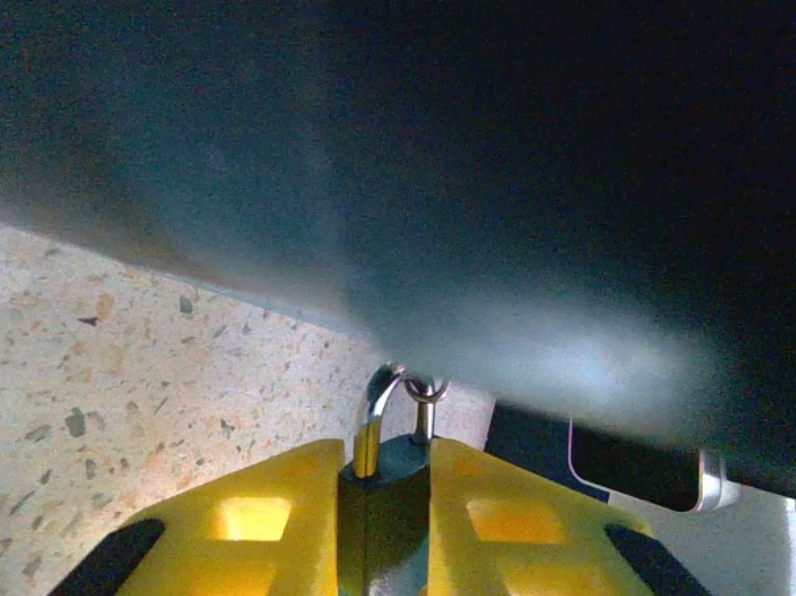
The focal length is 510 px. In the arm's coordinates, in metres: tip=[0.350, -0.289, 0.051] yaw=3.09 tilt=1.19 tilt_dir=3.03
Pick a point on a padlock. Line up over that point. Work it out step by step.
Padlock: pixel (384, 483)
Where the gripper would land: (207, 408)
Error right in the picture ≈ -0.009 m, after correcting for the viewing angle (in raw pixels, the point is right of the landing spot)
Error up in the picture ≈ 0.009 m, after correcting for the viewing angle (in raw pixels, the point is below the landing spot)
Picture right, in the arm's axes = (cos(yaw), sin(yaw)) = (cos(3.09), sin(3.09)) = (-0.999, 0.052)
Picture up, in the arm's axes = (-sin(yaw), cos(yaw)) = (-0.052, -0.999)
Move = error right · picture right + error up · picture up = -0.009 · (-0.999, 0.052) + 0.009 · (-0.052, -0.999) = (0.009, -0.009) m
Target = tip + move = (0.350, -0.289) + (0.009, -0.009) = (0.359, -0.298) m
Distance to move = √(0.009² + (-0.009)²) = 0.013 m
Lined up before moving (within 0.02 m)? 0.013 < 0.02, so yes
